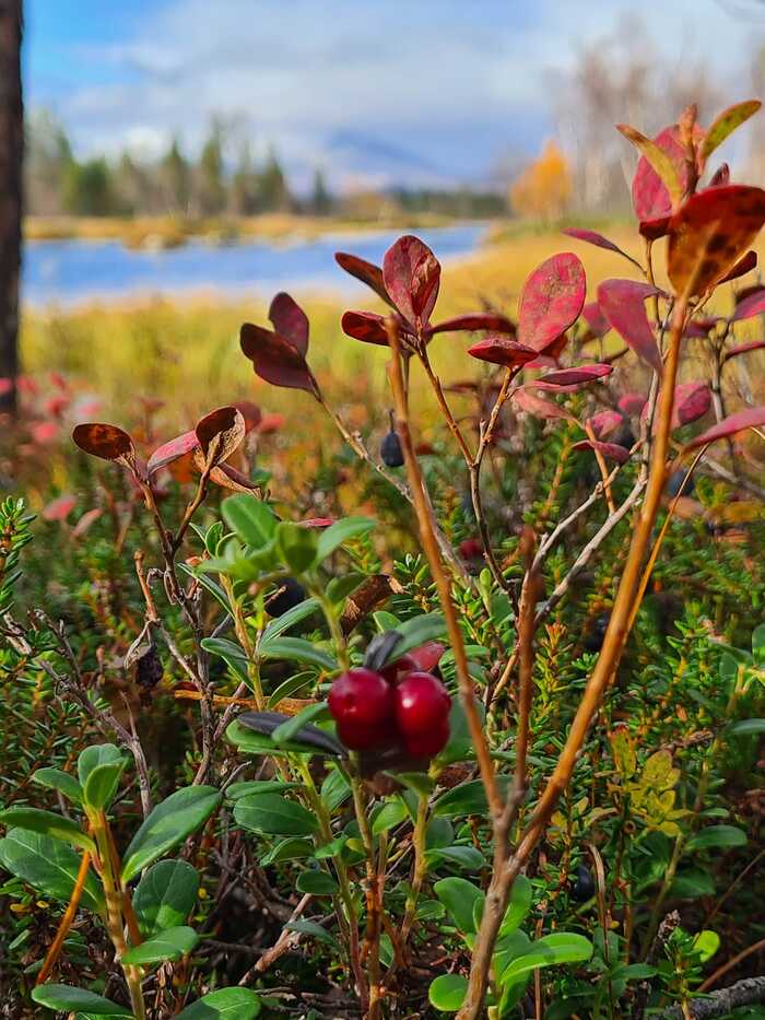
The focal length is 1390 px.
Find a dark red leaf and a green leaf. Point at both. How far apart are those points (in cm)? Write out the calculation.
Dark red leaf: pixel (551, 300), depth ~ 22.2 cm
Green leaf: pixel (169, 827), depth ~ 19.5 cm
Difference across the image ~ 9.6 cm
Depth difference = 22.2 - 19.5 = 2.7 cm
Distance = sqrt(difference across the image**2 + depth difference**2) = sqrt(9.6**2 + 2.7**2) = 10.0 cm
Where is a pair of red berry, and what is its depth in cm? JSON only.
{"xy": [391, 708], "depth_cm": 17.2}
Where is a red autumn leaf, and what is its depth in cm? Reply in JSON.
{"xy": [652, 184], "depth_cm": 23.5}
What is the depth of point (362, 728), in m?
0.171
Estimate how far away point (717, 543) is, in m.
0.340
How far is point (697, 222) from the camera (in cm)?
17.3
